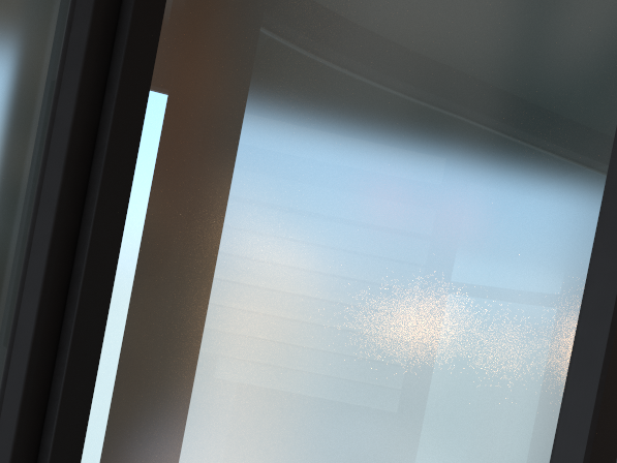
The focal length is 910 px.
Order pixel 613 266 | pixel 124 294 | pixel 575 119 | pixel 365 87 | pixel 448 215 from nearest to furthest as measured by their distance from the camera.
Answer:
pixel 613 266 < pixel 575 119 < pixel 448 215 < pixel 365 87 < pixel 124 294

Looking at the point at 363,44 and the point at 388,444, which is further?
the point at 363,44

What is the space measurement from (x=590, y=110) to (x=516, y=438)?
0.79 ft

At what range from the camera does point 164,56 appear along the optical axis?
91 centimetres

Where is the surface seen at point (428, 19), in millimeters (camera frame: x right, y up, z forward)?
(98, 169, 768)

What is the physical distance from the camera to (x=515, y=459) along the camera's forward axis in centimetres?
63

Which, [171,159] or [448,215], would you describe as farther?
[171,159]

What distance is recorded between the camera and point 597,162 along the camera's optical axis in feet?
2.12

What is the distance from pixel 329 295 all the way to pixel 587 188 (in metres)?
0.23

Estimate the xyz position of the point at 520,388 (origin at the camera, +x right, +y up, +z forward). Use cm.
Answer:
(15, -11, 64)

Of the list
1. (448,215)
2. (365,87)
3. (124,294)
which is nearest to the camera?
(448,215)

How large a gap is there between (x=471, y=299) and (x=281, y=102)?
265 mm

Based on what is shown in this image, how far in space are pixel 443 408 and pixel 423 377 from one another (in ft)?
0.10

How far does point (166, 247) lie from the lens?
87 centimetres

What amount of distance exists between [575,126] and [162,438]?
17.8 inches

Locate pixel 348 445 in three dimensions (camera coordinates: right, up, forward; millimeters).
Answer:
(32, -174, 726)

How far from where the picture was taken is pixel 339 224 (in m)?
0.78

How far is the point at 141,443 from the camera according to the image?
0.84 meters

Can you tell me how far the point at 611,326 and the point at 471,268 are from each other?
0.45 ft

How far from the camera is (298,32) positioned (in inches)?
33.1

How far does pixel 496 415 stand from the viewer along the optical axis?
0.65m

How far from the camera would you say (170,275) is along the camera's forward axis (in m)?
0.86
